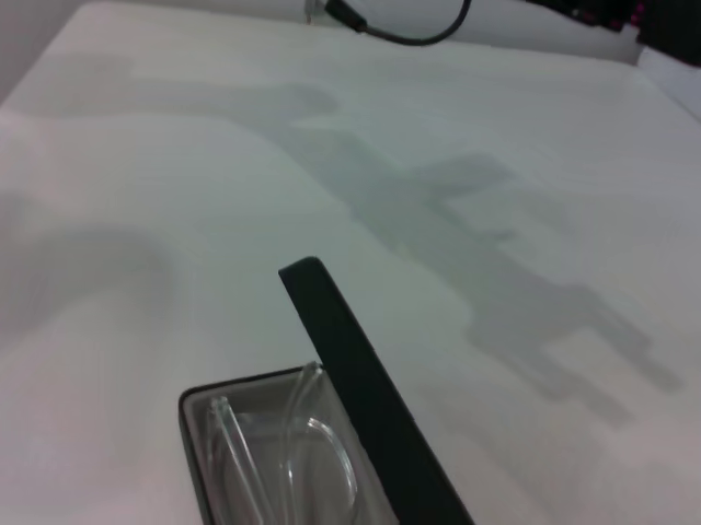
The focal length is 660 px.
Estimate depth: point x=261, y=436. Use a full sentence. The distance between the lens and point x=261, y=436 is 0.280 meters.
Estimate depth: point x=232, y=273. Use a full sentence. The distance between the lens and point x=232, y=273 is 0.366 meters.
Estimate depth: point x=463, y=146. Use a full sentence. The distance between the lens and point x=463, y=146 is 0.537 meters.
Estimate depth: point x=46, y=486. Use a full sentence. The distance between the lens and point x=46, y=486 is 0.255 meters.
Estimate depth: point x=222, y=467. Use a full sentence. The distance between the lens and point x=222, y=467 is 0.267 meters.
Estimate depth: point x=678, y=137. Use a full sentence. The distance between the lens and point x=678, y=137 is 0.605 meters.
